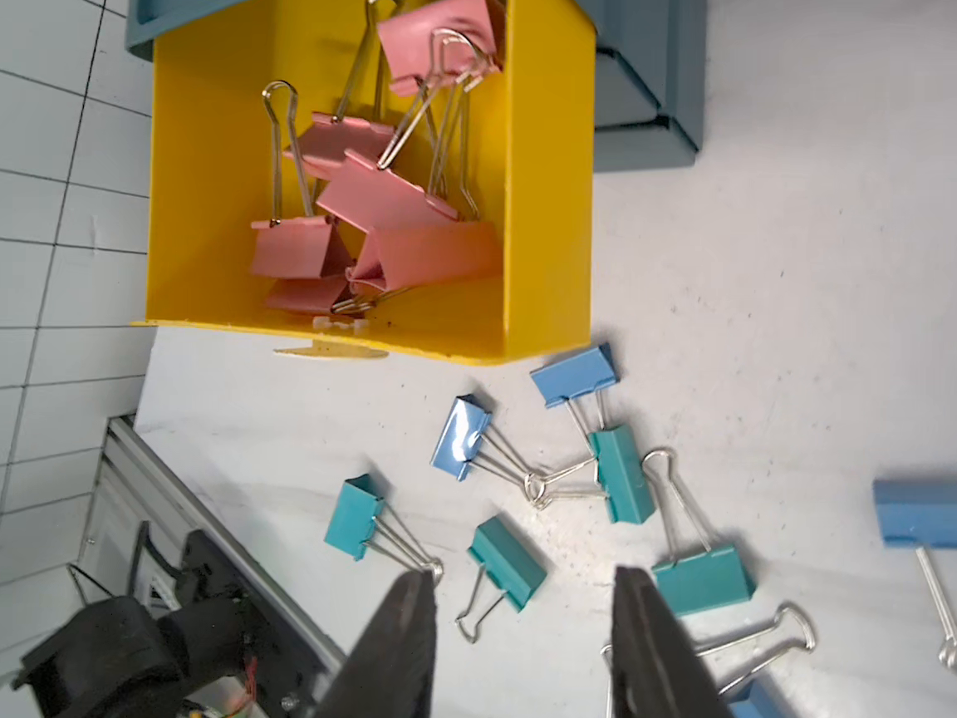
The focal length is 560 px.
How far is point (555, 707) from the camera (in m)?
0.349
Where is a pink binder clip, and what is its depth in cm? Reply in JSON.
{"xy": [469, 13], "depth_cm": 20.1}
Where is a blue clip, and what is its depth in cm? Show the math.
Location: (929, 515)
Opposite edges: (942, 661), (946, 482)
Apparent size = √((946 − 942)² + (661 − 482)²) = 179 px
True size ≈ 7.7 cm
Distance from the camera = focal length × true size ÷ apparent size = 560 × 7.7 ÷ 179 = 24.1 cm
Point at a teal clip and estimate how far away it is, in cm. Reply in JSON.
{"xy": [702, 581], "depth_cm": 29.9}
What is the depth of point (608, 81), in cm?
22.6
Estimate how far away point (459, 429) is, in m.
0.386
